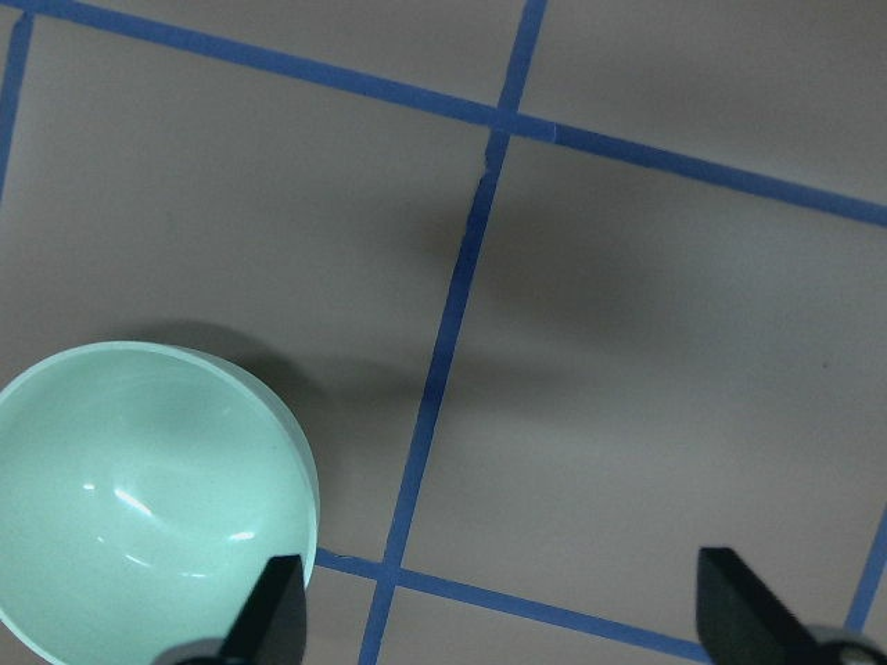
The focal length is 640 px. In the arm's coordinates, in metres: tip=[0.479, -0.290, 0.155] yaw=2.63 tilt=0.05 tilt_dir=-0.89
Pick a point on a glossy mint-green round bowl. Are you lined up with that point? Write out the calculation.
Glossy mint-green round bowl: at (146, 500)
Going straight down, the gripper lands at: (488, 420)
Error right in the picture ≈ -0.170 m
Error up in the picture ≈ -0.037 m
Picture right, in the arm's axes = (cos(yaw), sin(yaw)) = (cos(2.63), sin(2.63)) = (-0.872, 0.490)
Picture up, in the arm's axes = (-sin(yaw), cos(yaw)) = (-0.490, -0.872)
Move = error right × picture right + error up × picture up = -0.170 × (-0.872, 0.490) + (-0.037) × (-0.490, -0.872) = (0.166, -0.051) m
Target = tip + move = (0.479, -0.290) + (0.166, -0.051) = (0.645, -0.341) m
Distance to move = √(0.166² + (-0.051)²) = 0.174 m
Lined up (within 0.02 m)? 0.174 ≥ 0.02, so no
